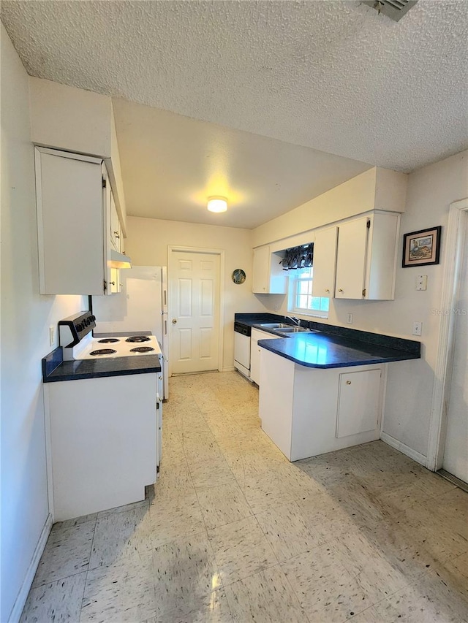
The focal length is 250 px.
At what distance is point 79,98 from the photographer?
133 cm

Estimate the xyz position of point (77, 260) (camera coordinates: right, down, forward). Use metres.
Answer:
(-0.88, -0.29, 1.42)

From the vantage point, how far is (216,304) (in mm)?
4266

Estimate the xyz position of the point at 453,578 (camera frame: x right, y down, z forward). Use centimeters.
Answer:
(109, 133, 126)

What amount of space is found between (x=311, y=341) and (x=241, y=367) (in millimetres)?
1757

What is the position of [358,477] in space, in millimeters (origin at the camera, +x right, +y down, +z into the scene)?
(959, 1276, 1943)

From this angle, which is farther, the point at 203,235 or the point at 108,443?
the point at 203,235

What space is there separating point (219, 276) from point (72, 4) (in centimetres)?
339

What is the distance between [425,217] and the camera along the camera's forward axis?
210 centimetres

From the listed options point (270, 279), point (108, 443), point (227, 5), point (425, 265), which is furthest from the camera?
point (270, 279)

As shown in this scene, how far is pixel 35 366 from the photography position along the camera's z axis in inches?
51.9

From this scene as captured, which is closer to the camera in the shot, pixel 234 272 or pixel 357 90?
pixel 357 90

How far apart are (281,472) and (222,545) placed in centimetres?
73

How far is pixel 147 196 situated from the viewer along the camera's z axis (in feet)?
9.46

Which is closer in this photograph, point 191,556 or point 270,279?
point 191,556

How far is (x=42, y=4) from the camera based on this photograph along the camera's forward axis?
924 mm

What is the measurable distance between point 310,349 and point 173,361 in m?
2.55

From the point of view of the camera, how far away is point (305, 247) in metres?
3.36

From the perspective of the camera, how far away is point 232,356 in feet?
14.4

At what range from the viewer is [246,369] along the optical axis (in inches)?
153

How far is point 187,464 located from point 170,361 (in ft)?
7.03

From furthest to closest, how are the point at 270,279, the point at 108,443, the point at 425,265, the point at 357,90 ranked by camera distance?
the point at 270,279, the point at 425,265, the point at 108,443, the point at 357,90

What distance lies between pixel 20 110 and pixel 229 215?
8.43 feet
